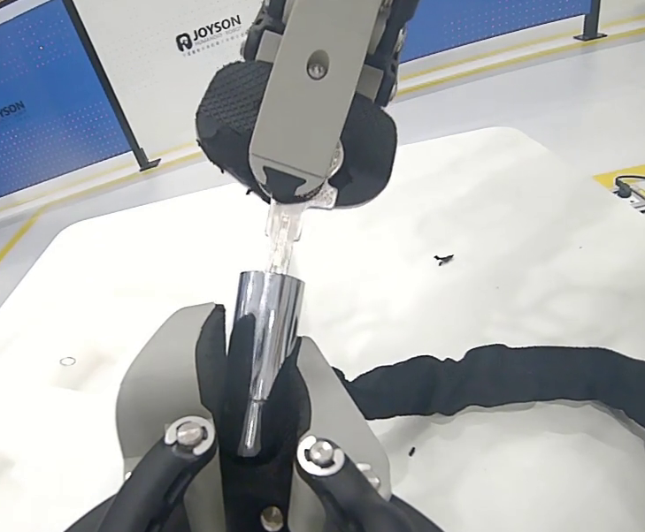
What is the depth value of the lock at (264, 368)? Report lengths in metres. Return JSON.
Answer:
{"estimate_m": 0.104}
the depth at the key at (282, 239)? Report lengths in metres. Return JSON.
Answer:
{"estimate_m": 0.119}
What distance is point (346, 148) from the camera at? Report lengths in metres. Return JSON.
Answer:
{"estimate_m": 0.134}
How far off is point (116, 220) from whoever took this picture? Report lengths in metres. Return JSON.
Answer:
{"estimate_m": 0.551}
